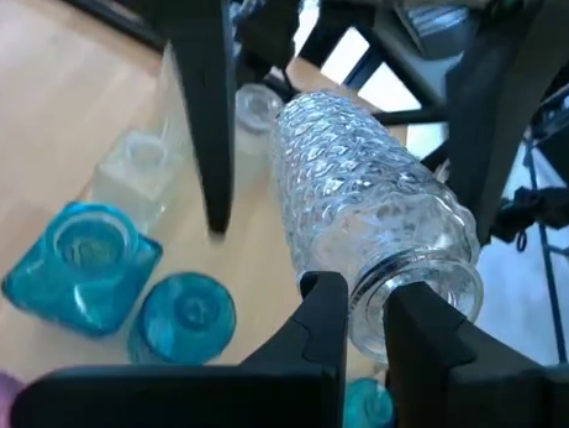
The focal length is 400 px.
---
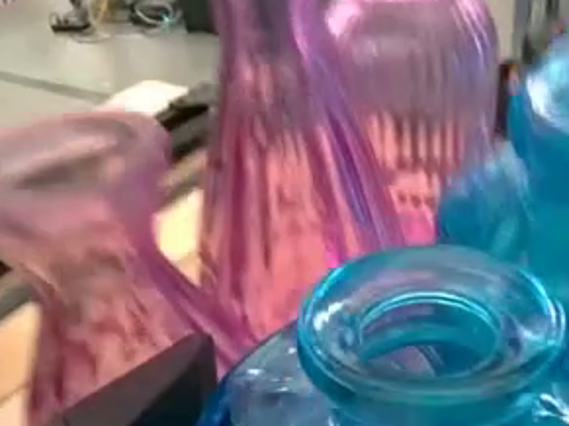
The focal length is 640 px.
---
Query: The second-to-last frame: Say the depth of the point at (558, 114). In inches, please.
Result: Maybe 109.9 inches.
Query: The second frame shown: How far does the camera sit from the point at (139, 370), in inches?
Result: Depth: 3.4 inches.
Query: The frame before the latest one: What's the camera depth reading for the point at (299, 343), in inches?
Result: Maybe 2.5 inches.
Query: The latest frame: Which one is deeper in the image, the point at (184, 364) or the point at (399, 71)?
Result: The point at (399, 71) is the more distant one.
